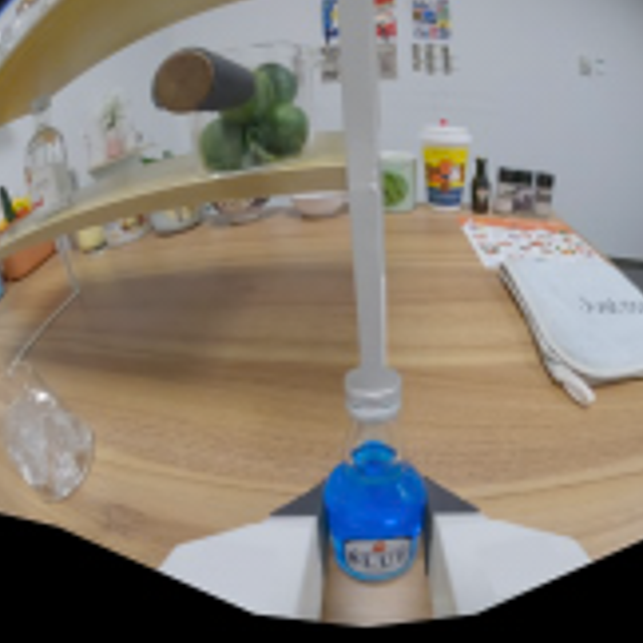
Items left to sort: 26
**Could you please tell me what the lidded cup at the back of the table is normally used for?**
It is normally used for holding a drink.

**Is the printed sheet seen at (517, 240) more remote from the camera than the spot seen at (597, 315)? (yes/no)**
yes

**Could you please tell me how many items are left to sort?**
26 items

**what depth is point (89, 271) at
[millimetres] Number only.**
529

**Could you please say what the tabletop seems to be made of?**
Light brown wood

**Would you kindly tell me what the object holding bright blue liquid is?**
A clear bottle

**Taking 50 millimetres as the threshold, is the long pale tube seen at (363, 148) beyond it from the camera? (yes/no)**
yes

